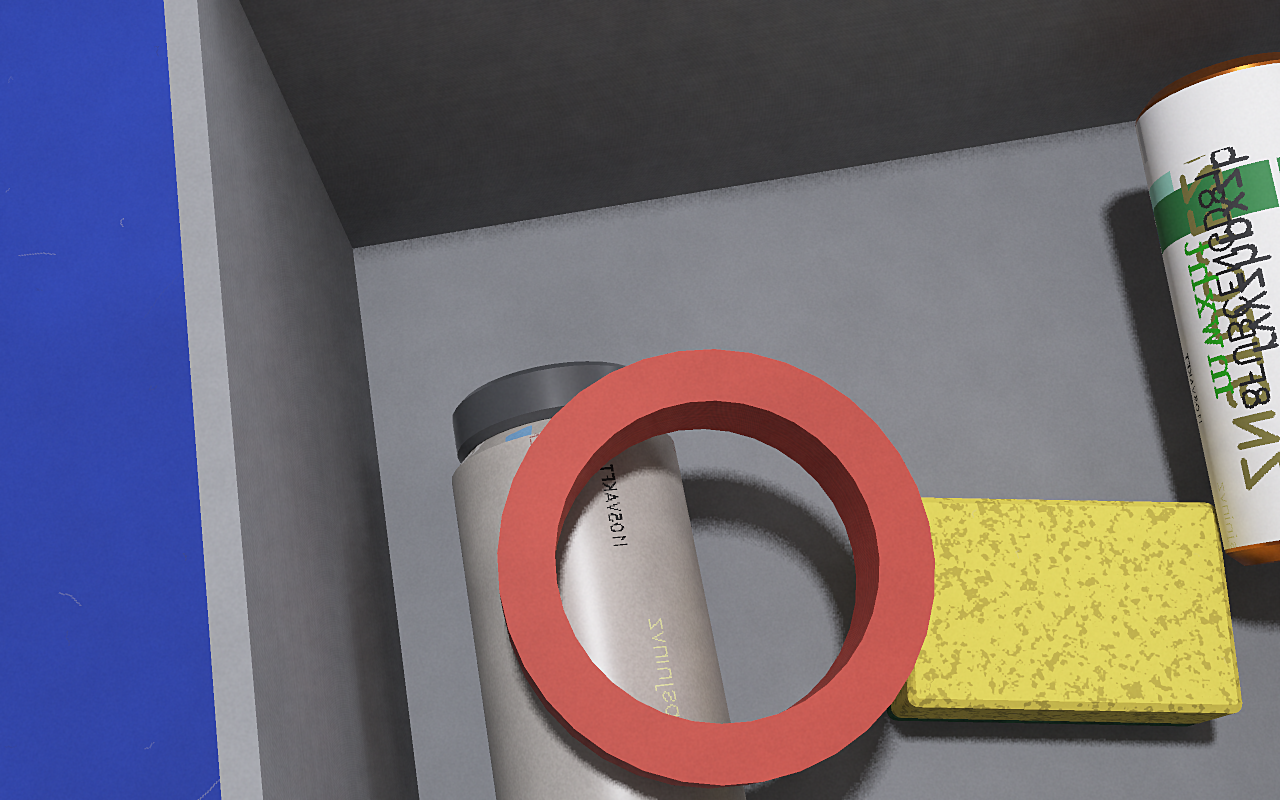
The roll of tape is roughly 10.2 cm across.
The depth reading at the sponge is 35.6 cm.
